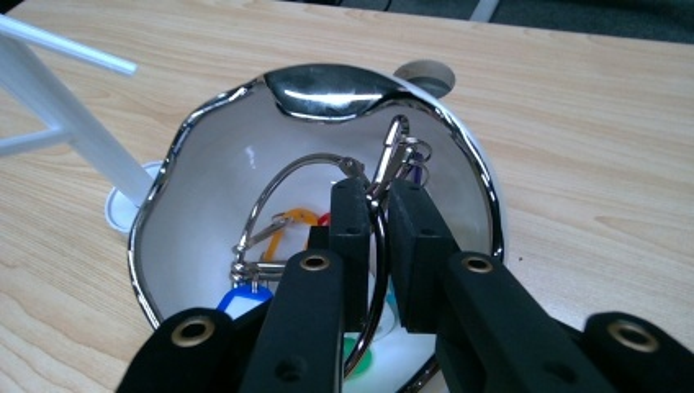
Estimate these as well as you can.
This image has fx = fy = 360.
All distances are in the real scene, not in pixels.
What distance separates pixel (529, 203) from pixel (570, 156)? 4.7 centimeters
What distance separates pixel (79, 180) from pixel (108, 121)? 6.4 centimeters
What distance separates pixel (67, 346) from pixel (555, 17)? 155.4 centimeters
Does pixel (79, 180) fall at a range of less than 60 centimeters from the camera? yep
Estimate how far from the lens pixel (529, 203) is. 21.1 centimeters
